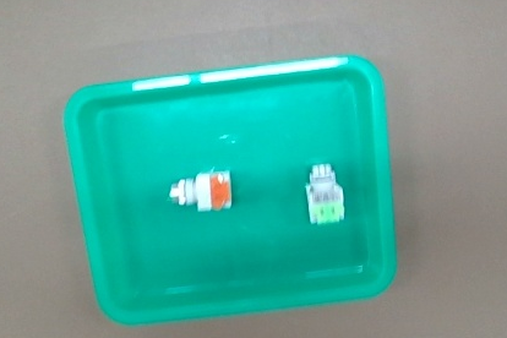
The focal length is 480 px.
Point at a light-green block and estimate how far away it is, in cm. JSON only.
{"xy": [323, 196], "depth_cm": 50.5}
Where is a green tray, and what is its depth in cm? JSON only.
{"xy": [236, 294], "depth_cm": 53.8}
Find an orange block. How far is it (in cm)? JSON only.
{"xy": [205, 191], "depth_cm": 50.8}
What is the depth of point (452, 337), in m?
0.566
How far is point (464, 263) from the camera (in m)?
0.551
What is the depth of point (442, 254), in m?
0.549
